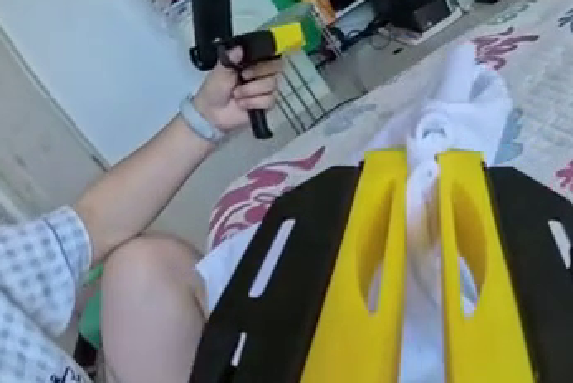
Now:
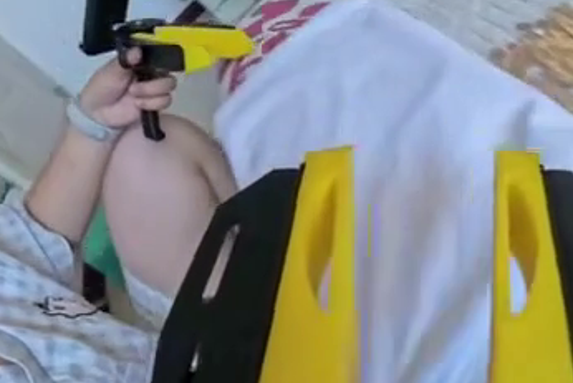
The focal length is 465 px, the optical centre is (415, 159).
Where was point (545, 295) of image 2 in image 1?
moved
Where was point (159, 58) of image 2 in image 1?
moved
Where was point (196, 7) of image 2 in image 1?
hidden
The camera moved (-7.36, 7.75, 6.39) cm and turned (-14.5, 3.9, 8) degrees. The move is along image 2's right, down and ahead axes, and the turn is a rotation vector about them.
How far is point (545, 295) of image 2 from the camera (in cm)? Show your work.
Match in image 1: it moved, so can't triangulate
Depth by eye: about 7.7 cm
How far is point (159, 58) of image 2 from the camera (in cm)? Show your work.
Match in image 1: it moved, so can't triangulate
Depth by eye: about 37.1 cm
